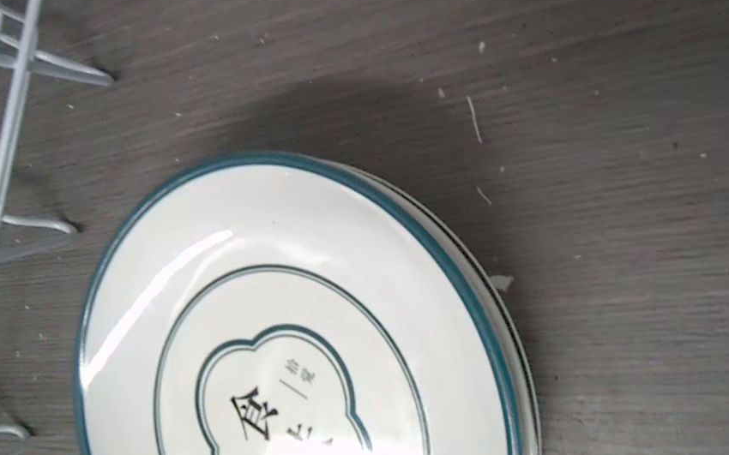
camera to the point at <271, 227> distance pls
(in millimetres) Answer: 203 mm
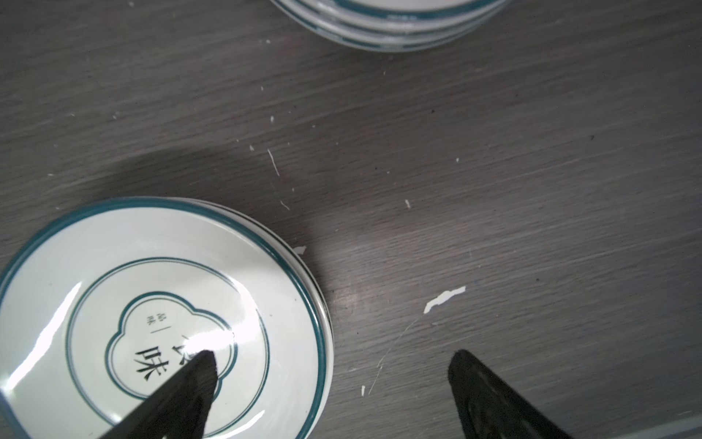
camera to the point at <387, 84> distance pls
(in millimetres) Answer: 150 mm
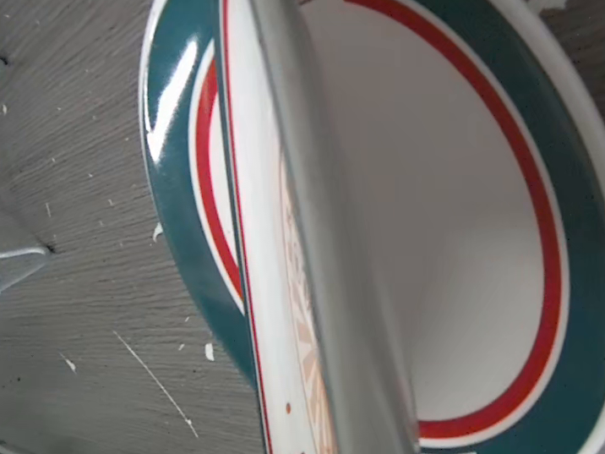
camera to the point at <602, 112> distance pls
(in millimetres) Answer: 117 mm
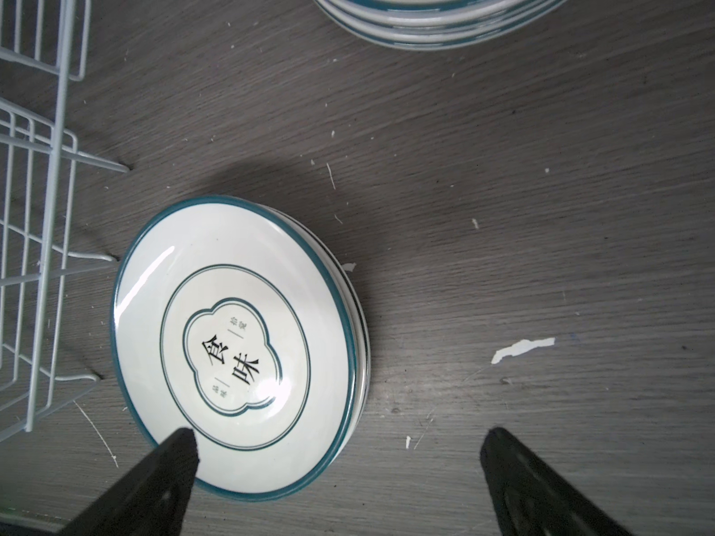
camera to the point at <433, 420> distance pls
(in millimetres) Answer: 191 mm
